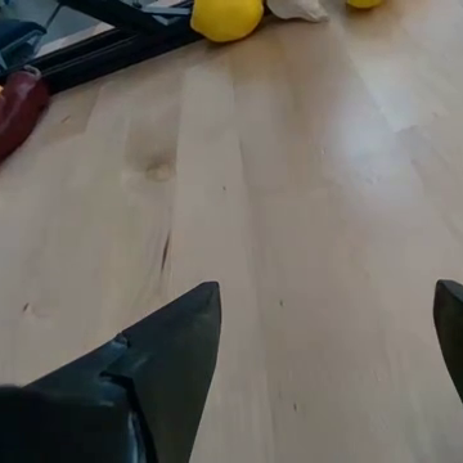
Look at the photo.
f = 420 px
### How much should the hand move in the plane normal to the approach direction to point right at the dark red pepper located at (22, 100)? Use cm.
Move the gripper 25.5 centimeters to the left and 3.3 centimeters up.

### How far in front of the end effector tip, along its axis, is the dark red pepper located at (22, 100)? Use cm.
I'd say 30.6 centimeters.

